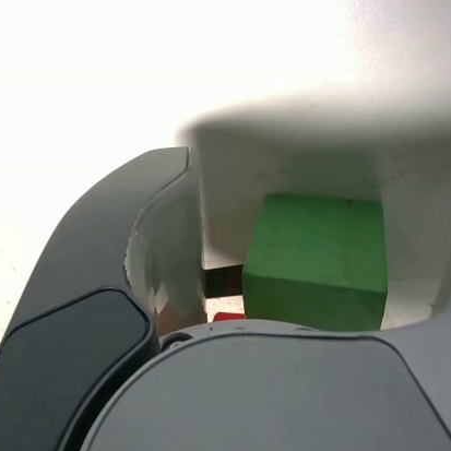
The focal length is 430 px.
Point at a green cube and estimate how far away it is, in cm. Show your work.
Location: (318, 257)
Endpoints: (247, 256), (386, 268)
Size in pixels = √((386 − 247)² + (268 − 256)²) = 140 px
Physical size ≈ 3.9 cm
Depth = focal length × physical size ÷ size in pixels = 430 × 3.9 ÷ 140 = 12.0 cm
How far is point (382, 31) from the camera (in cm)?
11.1
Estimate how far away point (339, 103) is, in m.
0.127
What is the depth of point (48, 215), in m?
0.201
